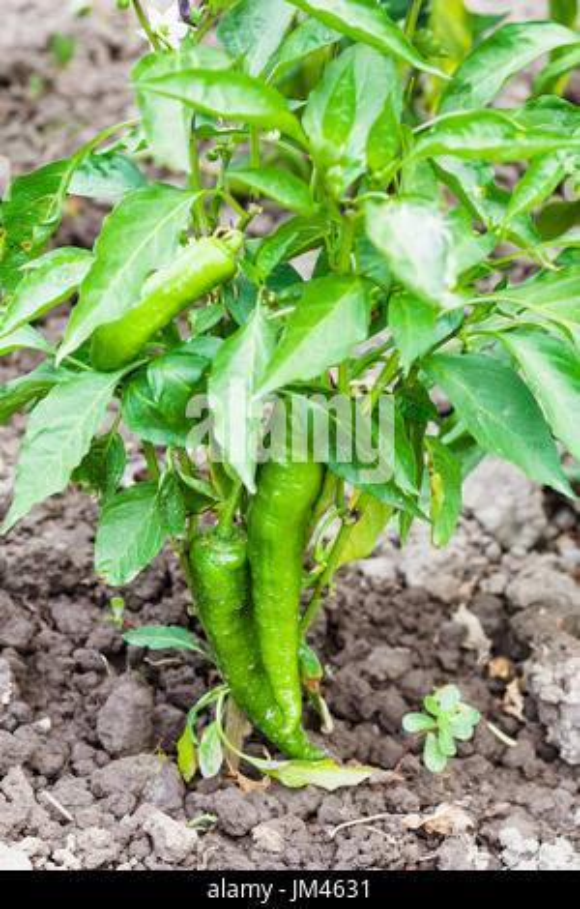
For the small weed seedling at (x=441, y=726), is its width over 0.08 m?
no

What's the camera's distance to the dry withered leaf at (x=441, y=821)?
Roughly 0.78 m from the viewpoint.

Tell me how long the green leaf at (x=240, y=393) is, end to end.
Best guess, 0.07 m.

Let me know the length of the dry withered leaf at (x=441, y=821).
0.03 m or so.

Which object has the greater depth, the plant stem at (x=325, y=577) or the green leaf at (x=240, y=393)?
The plant stem sits farther back.

